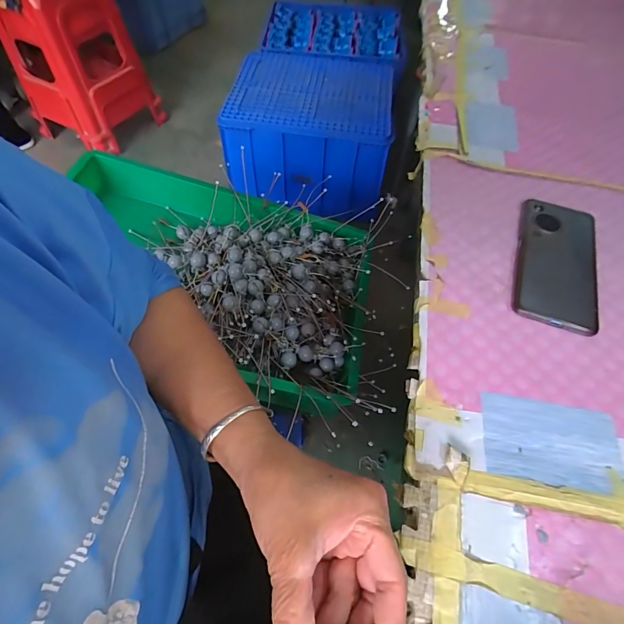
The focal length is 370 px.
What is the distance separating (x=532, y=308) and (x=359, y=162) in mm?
985

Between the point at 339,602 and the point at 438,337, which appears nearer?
the point at 339,602

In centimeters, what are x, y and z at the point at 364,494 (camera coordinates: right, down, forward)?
(3.2, 11.3, 23.1)

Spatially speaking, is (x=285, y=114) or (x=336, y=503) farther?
(x=285, y=114)

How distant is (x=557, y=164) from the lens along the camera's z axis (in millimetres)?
470

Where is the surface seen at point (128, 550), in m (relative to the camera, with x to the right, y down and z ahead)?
(-0.112, 0.146, 0.227)

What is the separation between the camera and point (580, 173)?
0.461m

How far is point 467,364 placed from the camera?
33.8 cm

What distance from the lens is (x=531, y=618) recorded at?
24.2cm

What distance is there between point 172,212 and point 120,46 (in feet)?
3.795

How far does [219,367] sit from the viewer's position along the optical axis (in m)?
0.309

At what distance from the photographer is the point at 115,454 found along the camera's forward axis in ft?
0.715

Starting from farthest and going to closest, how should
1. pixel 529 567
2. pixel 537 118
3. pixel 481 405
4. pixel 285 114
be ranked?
pixel 285 114
pixel 537 118
pixel 481 405
pixel 529 567

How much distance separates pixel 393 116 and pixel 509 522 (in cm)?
118.9

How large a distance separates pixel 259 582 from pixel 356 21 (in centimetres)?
179.0

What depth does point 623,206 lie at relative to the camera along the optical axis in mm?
443

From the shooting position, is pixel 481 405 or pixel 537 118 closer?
pixel 481 405

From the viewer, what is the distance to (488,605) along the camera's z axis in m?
0.246

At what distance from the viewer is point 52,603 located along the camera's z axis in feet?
0.612

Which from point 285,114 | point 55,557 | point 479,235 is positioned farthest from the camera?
point 285,114

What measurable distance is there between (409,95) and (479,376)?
1023 millimetres

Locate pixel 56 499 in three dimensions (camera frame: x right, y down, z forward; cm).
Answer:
(-12.6, 9.3, 18.4)

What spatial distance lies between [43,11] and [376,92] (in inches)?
42.21
